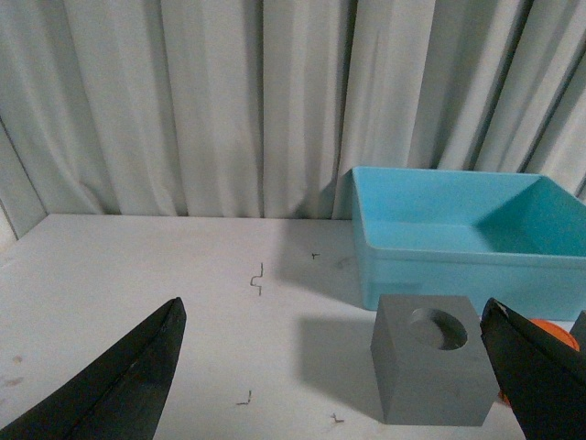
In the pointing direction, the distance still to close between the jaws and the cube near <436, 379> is 119 millimetres.
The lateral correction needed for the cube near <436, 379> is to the right.
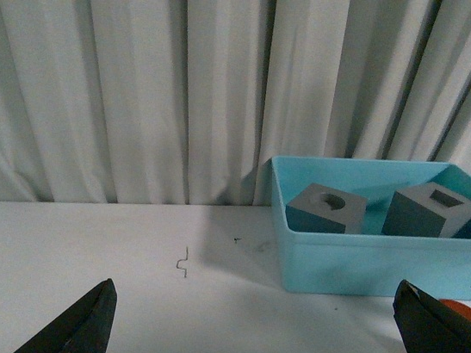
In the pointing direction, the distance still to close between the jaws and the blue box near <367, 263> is 257 millimetres.
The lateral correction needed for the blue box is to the right.
